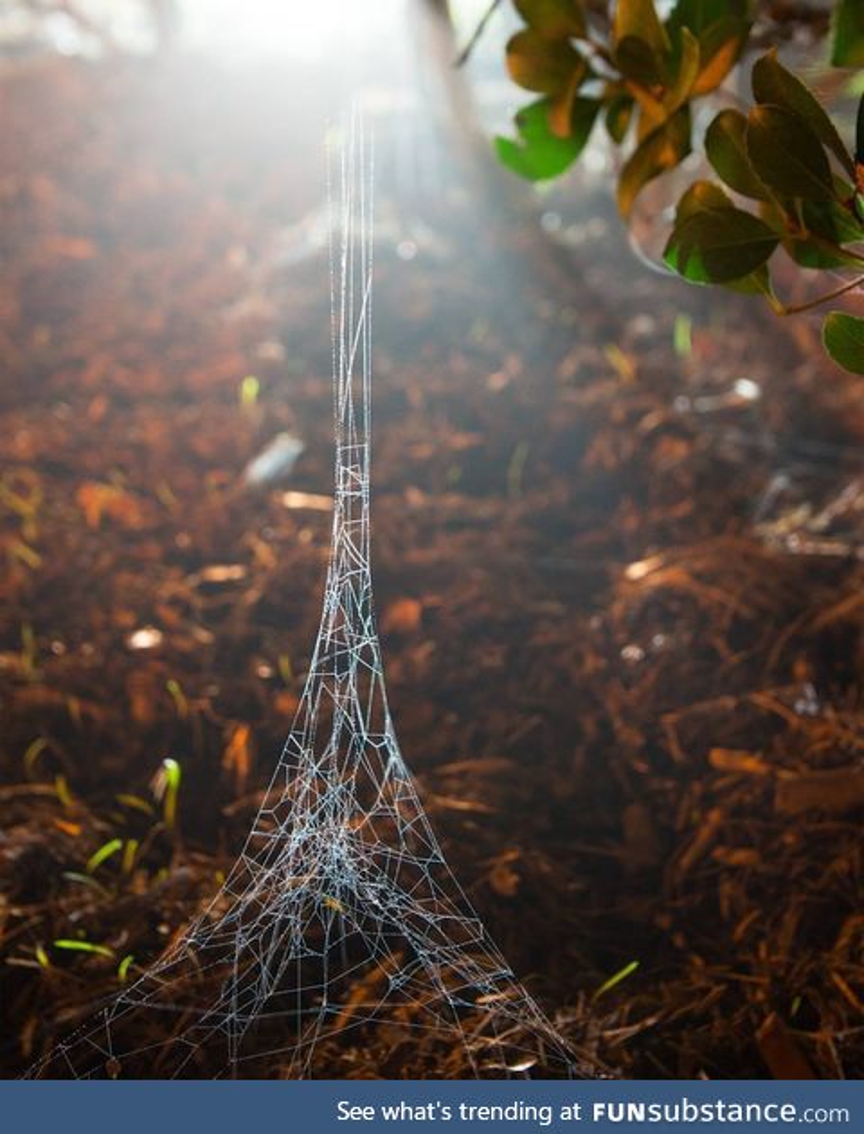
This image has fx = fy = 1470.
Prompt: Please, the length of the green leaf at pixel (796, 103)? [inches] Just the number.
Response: 1.5

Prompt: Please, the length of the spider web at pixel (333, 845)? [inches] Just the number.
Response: 11.6

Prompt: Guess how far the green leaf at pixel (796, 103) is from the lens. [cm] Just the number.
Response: 37.8

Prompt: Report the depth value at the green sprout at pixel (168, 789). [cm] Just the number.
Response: 51.2

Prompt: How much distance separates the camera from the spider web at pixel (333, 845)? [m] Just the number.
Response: 0.459

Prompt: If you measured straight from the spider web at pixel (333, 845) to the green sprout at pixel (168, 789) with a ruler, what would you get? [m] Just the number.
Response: 0.082

